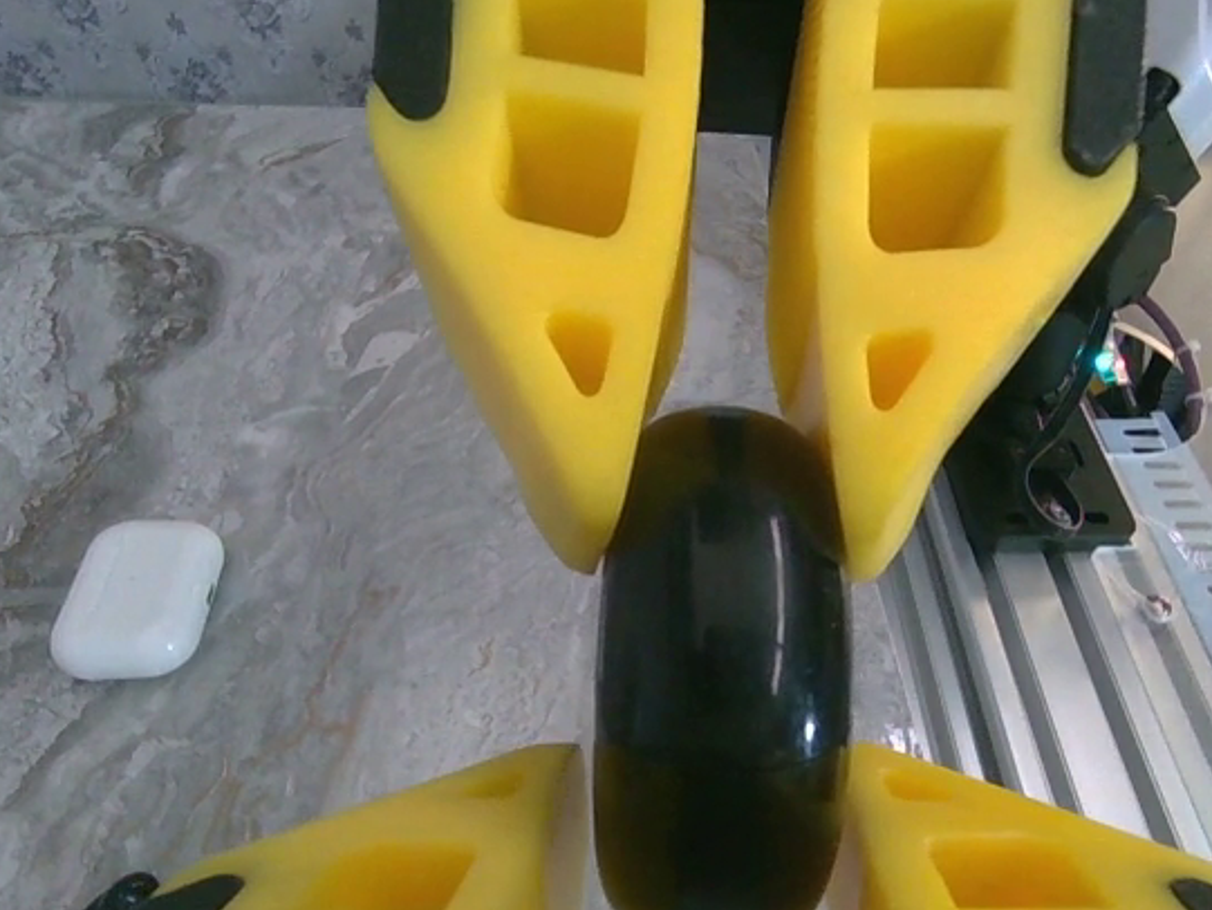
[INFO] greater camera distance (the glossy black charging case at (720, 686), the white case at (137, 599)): white case
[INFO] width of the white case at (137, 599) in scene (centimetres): 4.5
